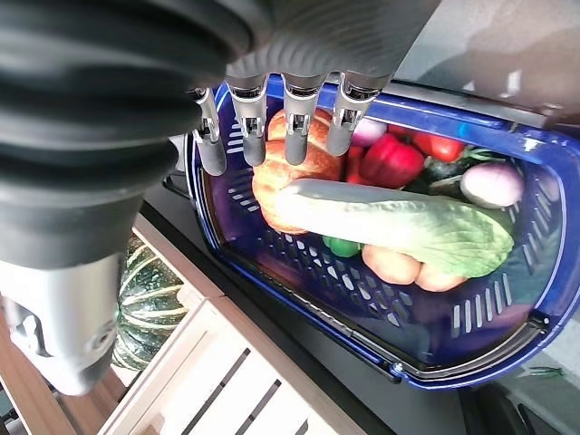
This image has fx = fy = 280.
- camera depth of the spot at pixel (58, 188): 5.2 centimetres
- distance from camera to the spot at pixel (253, 40): 6.8 centimetres
- d_depth(the spot at pixel (468, 211), the spot at pixel (167, 123)): 36.7 centimetres
- the spot at pixel (172, 263) rearward offset from the spot at pixel (157, 131): 43.6 centimetres
- the spot at pixel (186, 120) depth from viewpoint: 6.6 centimetres
